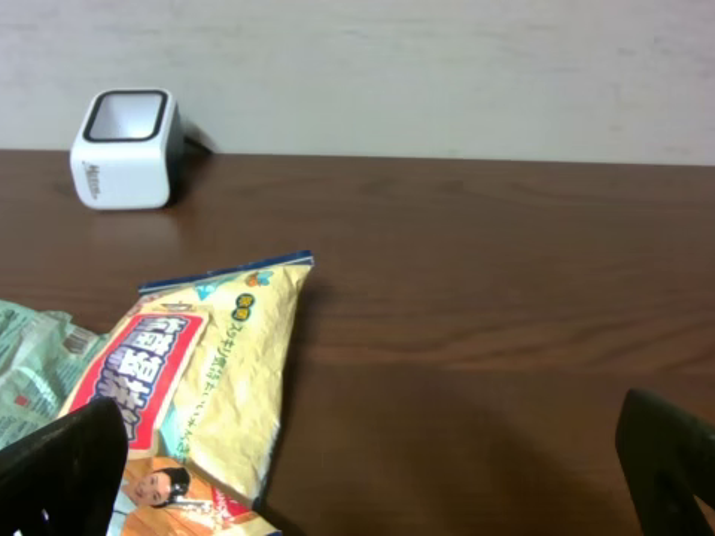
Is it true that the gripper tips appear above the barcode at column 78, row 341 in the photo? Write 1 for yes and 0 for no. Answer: 0.
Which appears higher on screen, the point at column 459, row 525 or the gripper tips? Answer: The gripper tips are higher in the picture.
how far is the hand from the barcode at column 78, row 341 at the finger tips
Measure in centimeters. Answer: That's about 26.3cm.
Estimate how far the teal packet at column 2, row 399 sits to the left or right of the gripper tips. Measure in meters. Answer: It comes to 0.180m to the left.
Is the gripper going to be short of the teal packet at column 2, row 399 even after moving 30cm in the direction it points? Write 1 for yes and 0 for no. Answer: 0
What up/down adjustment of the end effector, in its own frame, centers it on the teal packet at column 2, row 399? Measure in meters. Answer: Move 0.088m down.
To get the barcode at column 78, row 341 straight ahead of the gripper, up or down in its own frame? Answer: Shift down.
